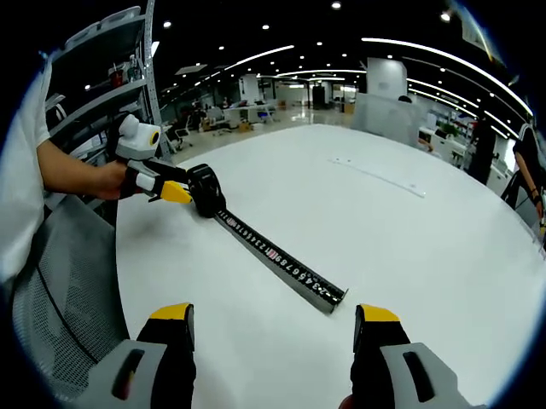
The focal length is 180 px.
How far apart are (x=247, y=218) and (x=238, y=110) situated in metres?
5.028

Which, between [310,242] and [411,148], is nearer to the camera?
[310,242]

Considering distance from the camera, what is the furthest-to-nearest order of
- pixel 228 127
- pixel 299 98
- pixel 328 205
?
pixel 299 98
pixel 228 127
pixel 328 205

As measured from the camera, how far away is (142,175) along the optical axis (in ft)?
0.671

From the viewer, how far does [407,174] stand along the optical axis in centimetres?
40.1

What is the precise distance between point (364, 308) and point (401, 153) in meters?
0.683

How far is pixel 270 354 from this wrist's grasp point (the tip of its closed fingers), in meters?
0.070

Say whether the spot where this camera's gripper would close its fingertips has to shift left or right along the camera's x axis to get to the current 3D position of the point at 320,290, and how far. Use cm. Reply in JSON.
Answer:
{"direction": "right", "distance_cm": 4.4}

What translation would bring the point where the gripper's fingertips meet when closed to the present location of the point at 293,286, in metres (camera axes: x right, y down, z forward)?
(0.017, 0.018, 0.066)

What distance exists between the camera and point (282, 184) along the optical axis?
1.231 ft

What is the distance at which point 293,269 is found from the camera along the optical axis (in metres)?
0.204

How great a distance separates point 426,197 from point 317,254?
32.4 centimetres

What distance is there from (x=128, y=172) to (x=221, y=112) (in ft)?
17.616

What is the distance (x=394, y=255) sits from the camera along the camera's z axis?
0.210 metres

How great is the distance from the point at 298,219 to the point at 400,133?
0.985m

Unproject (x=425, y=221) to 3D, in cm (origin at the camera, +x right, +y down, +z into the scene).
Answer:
(28.2, 0.9, 25.5)

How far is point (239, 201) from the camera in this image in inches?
13.28

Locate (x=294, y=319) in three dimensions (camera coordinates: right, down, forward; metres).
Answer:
(0.020, 0.105, 0.163)

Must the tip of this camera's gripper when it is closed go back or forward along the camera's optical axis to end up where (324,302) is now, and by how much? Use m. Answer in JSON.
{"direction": "forward", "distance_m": 0.043}

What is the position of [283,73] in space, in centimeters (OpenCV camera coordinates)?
(26.8, -474.9, 463.9)

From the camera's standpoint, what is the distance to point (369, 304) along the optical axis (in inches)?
6.46

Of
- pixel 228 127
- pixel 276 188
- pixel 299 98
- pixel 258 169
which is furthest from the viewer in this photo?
pixel 299 98

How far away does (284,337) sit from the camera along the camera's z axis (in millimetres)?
148

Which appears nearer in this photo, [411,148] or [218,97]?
[411,148]

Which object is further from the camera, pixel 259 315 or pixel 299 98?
pixel 299 98

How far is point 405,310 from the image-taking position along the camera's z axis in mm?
147

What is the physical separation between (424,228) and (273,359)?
12.19 inches
